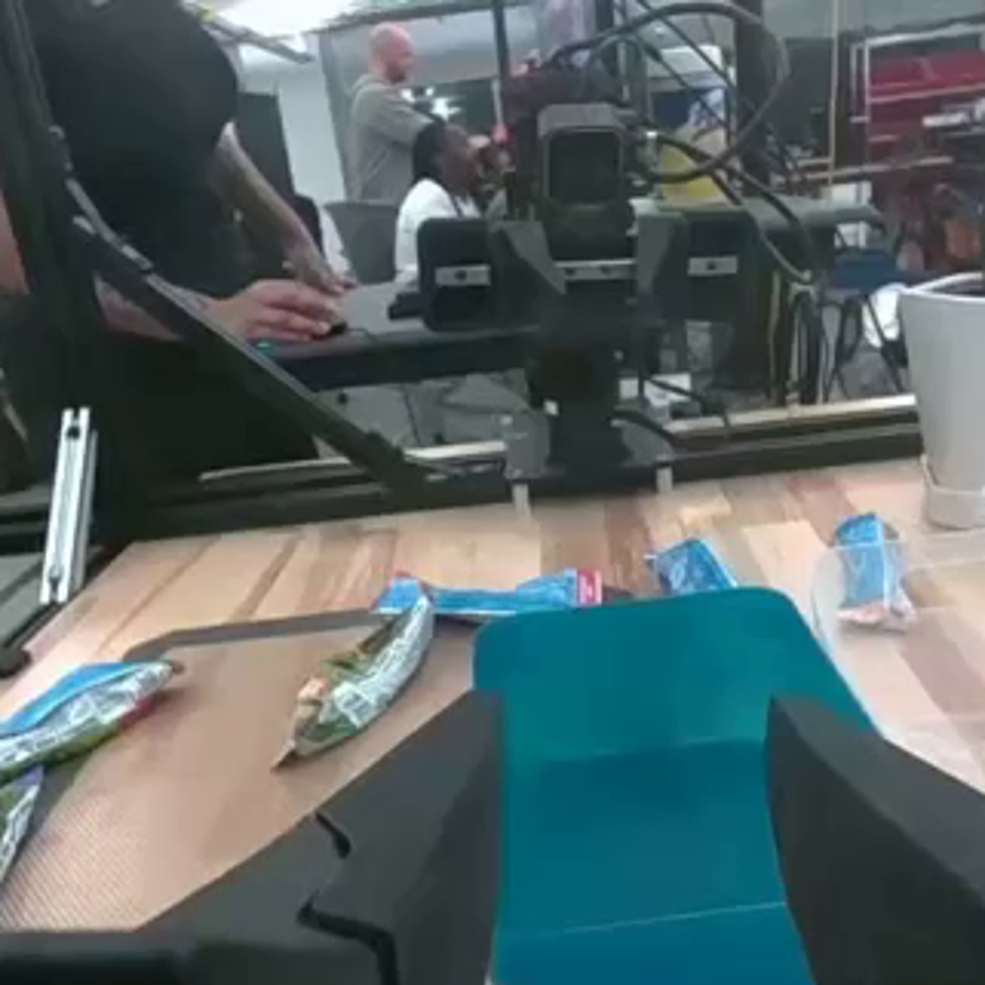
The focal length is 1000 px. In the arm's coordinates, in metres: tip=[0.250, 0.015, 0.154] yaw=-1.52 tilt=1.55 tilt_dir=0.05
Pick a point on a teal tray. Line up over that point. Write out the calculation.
Teal tray: pixel (667, 765)
Where the gripper would land: below the picture
Error right in the picture ≈ 0.029 m
Error up in the picture ≈ 0.260 m
Picture right, in the arm's axes = (cos(yaw), sin(yaw)) = (cos(-1.52), sin(-1.52)) = (0.051, -0.999)
Picture up, in the arm's axes = (-sin(yaw), cos(yaw)) = (0.999, 0.051)
Move = error right · picture right + error up · picture up = 0.029 · (0.051, -0.999) + 0.260 · (0.999, 0.051) = (0.261, -0.016) m
Target = tip + move = (0.250, 0.015) + (0.261, -0.016) = (0.511, -0.001) m
Length of the move = √(0.261² + (-0.016)²) = 0.261 m
Lined up before moving (within 0.02 m)? 0.261 ≥ 0.02, so no
